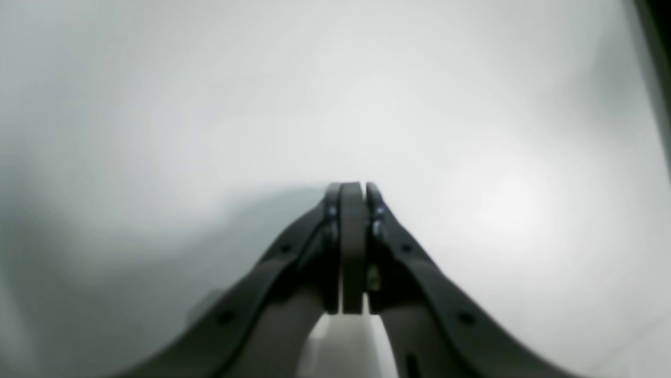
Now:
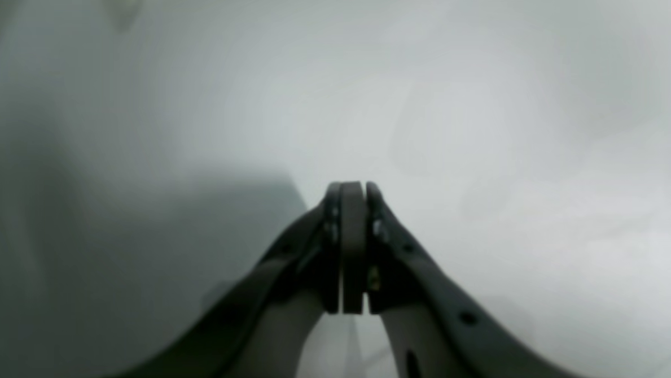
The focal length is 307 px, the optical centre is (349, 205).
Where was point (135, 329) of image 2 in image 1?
out of view
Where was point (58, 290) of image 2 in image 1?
out of view
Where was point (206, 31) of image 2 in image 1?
out of view
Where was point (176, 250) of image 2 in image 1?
out of view
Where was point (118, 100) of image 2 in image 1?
out of view
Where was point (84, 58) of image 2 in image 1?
out of view
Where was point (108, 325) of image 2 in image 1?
out of view
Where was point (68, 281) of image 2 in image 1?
out of view
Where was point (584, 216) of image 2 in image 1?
hidden
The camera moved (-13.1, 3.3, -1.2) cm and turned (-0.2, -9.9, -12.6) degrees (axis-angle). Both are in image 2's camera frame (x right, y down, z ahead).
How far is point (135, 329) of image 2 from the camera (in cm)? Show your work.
Match in image 1: out of view, so can't triangulate
Estimated depth ≈ 16.4 cm
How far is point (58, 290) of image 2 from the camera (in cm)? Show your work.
Match in image 1: out of view, so can't triangulate
Estimated depth ≈ 17.3 cm
